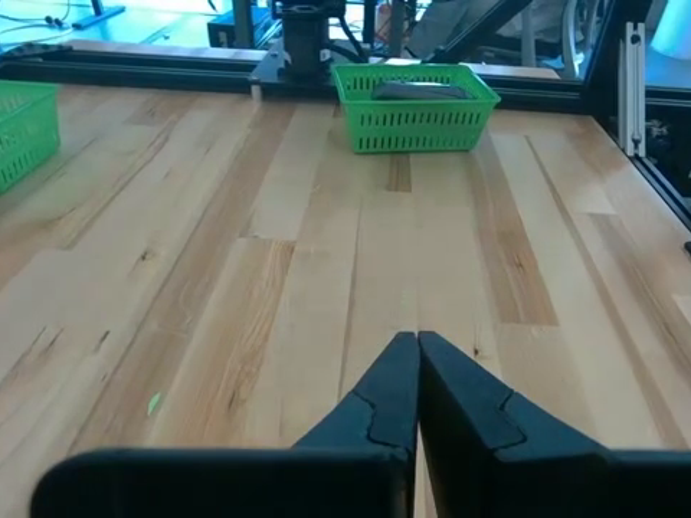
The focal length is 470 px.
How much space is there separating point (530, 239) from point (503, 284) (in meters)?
0.064

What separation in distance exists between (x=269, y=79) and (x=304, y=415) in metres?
0.446

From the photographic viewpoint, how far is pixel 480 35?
1.720 ft

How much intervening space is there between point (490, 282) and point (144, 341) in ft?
0.724

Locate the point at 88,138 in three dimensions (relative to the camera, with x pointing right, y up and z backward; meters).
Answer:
(-0.256, 0.120, -0.484)

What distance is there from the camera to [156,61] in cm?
63.2

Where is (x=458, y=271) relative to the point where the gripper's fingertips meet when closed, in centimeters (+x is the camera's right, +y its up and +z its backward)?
(6.2, 1.1, -21.7)

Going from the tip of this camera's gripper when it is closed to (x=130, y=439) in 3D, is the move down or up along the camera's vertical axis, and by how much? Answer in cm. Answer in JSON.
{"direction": "down", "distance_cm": 6.6}

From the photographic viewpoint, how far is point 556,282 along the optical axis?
12.43 inches

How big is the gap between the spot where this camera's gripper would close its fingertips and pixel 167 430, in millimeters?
173

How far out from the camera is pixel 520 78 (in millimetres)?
595

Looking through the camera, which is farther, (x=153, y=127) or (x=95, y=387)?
(x=153, y=127)

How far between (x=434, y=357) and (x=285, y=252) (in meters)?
0.261

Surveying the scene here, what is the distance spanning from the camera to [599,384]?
0.813 feet

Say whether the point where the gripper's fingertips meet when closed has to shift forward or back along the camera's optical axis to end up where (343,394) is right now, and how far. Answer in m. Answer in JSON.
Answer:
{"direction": "forward", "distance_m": 0.138}

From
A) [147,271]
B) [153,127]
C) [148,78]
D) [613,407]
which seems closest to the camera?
[613,407]

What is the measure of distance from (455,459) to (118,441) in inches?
8.11

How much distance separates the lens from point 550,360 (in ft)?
0.859

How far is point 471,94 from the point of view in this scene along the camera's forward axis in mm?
473

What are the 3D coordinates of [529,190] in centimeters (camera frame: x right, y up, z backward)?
(16.8, 6.2, -41.4)

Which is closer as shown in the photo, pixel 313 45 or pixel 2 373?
pixel 2 373

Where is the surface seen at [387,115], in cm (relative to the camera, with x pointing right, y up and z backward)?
(4.0, 13.2, -43.0)

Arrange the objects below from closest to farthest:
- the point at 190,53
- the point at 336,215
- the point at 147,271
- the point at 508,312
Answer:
the point at 508,312
the point at 147,271
the point at 336,215
the point at 190,53

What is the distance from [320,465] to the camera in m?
0.034

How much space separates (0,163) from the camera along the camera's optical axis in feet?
1.273

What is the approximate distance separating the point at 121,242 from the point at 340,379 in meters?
0.200

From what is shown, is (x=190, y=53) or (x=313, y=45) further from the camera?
(x=190, y=53)
